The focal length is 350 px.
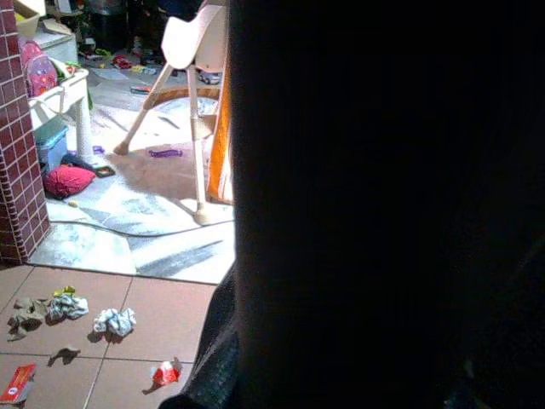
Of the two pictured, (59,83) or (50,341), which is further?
(59,83)

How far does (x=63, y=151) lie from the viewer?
1403 mm

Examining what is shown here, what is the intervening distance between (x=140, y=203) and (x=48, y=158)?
361 mm

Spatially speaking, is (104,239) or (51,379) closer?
(51,379)

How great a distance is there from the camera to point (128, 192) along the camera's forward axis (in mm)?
1403

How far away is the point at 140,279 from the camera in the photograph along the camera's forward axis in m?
1.06

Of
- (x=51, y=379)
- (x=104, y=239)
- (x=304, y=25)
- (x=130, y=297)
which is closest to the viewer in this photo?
(x=304, y=25)

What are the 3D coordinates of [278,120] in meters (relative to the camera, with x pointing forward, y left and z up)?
(0.054, -0.001, 0.012)

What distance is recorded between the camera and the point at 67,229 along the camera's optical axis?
1168 millimetres

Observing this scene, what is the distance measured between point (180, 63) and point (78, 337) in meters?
0.95

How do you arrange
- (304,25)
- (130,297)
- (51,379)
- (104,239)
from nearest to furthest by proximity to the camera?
(304,25)
(51,379)
(130,297)
(104,239)

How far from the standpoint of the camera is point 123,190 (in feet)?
4.64

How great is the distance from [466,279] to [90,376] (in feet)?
3.15

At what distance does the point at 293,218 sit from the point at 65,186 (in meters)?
1.44

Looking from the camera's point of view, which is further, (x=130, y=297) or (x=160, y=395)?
(x=130, y=297)

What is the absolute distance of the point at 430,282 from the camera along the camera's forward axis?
0.201 ft

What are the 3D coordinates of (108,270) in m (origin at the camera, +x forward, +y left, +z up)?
(1.058, 0.504, -0.222)

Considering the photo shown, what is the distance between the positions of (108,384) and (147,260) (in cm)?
40.3

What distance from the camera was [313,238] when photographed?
0.198ft

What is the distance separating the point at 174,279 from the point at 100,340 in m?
0.27

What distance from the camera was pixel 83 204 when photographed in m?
1.29

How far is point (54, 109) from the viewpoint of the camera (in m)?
1.14

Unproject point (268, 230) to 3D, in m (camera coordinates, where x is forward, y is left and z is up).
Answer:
(0.062, 0.001, -0.006)
